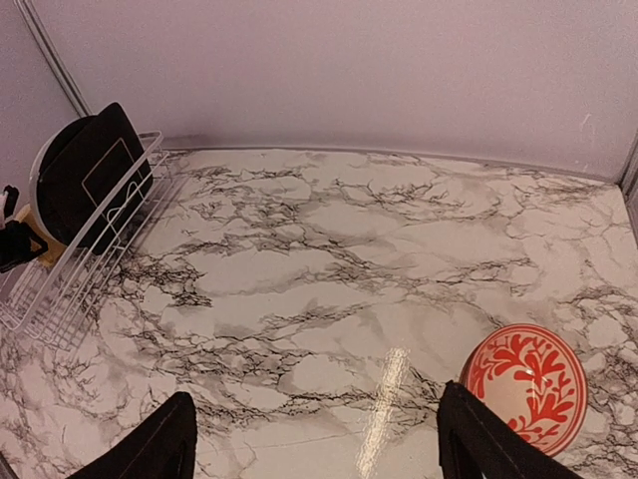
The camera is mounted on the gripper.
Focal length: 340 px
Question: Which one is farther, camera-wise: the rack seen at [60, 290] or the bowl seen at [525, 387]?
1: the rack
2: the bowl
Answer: 1: the rack

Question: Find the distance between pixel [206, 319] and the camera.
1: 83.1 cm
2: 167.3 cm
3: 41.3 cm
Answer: 3: 41.3 cm

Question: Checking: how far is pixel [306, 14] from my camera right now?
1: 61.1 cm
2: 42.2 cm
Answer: 2: 42.2 cm

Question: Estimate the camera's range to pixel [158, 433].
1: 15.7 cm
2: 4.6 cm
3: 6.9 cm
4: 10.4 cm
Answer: 3: 6.9 cm

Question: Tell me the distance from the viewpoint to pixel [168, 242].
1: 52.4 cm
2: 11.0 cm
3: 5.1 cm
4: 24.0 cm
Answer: 1: 52.4 cm

